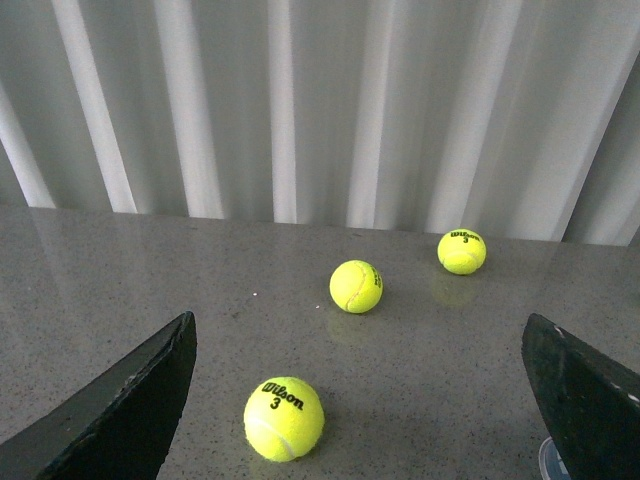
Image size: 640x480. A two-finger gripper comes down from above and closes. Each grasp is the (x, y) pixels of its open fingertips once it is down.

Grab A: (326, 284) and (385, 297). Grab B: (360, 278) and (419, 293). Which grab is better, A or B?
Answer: A

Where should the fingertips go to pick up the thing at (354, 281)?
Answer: [[322, 280], [390, 298]]

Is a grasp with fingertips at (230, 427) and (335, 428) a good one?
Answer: Yes

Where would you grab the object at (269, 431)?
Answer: [[231, 423], [334, 421]]

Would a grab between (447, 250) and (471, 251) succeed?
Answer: No

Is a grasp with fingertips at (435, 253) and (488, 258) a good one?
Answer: Yes

